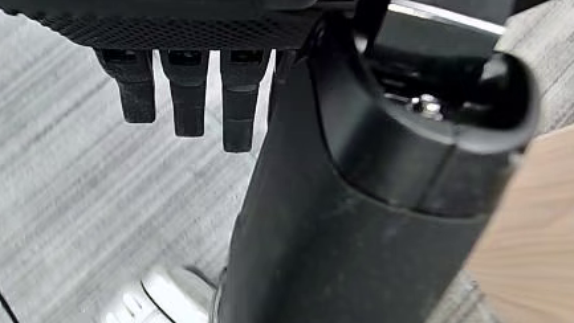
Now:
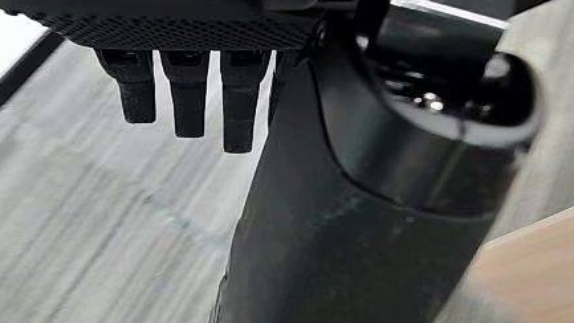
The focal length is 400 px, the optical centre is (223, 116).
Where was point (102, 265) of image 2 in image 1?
[95, 99]
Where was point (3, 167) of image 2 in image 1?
out of view
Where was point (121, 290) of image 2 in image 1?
[108, 125]
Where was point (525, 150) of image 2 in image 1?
on the gripper
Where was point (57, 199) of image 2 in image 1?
hidden
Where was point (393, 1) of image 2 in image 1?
on the gripper
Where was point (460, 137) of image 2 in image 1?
on the gripper
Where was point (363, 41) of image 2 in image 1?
on the gripper
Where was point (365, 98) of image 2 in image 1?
on the gripper
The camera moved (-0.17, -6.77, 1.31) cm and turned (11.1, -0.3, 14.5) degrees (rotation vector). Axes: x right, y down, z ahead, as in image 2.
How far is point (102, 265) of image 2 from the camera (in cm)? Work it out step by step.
In image 1: (95, 99)
Lens distortion: small
Corrected for the turn = (95, 99) rotated by (-11.1, 0.3, -14.5) degrees = (105, 209)
Shift in y = 209 - 265 = -56 px
Pixels from centre = 209 - 116 = 93 px
Depth = (focal length * move down - pixels from centre * move ahead) / shift = (400 * (-6.77) - 93 * 1.31) / (-56) = (-2708 - 121.83) / (-56) = -2829.83 / (-56) = 50.5 cm
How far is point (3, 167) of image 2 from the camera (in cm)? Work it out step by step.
In image 1: out of view, so can't triangulate
Depth: about 57.2 cm
